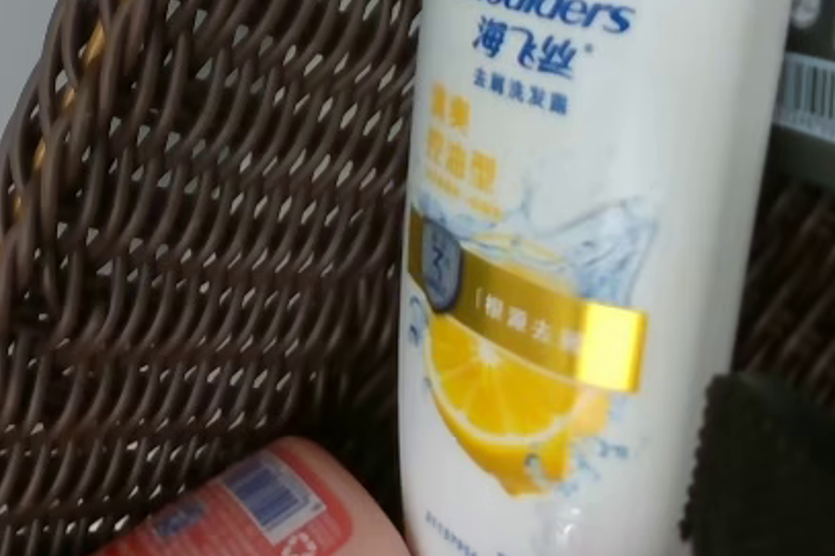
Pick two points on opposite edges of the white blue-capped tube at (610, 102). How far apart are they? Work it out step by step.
Real size ≈ 5.5 cm
Opposite edges: (418, 69), (768, 129)
Size in pixels = √((768 - 418)² + (129 - 69)²) = 355 px
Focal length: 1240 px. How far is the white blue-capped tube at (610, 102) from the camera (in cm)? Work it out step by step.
Depth = focal length × real size / size in pixels = 1240 × 5.5 / 355 = 19.2 cm
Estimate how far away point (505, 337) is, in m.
0.20
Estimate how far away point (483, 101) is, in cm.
19.4
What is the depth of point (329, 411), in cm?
26.5
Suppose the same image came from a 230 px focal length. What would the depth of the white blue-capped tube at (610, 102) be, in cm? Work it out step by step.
Depth = focal length × real size / size in pixels = 230 × 5.5 / 355 = 3.6 cm
